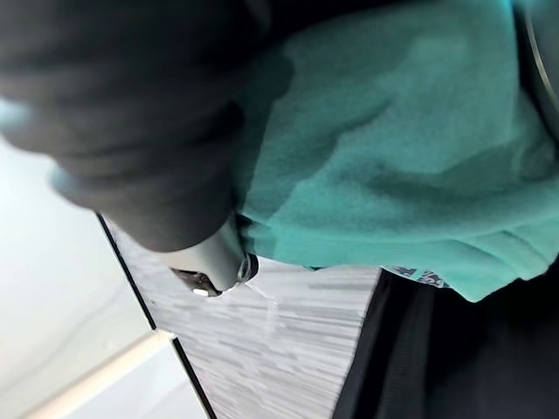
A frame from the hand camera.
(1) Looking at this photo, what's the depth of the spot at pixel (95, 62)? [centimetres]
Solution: 5.4 cm.
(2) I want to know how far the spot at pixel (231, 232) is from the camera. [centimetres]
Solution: The depth is 11.7 cm.
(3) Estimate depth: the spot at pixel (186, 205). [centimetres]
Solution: It's roughly 9.5 cm from the lens.
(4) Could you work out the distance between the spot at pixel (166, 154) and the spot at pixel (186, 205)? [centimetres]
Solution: Roughly 2.3 cm.
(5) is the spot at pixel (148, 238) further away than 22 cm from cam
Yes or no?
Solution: no
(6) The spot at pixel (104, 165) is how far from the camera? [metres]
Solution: I'd say 0.074 m.
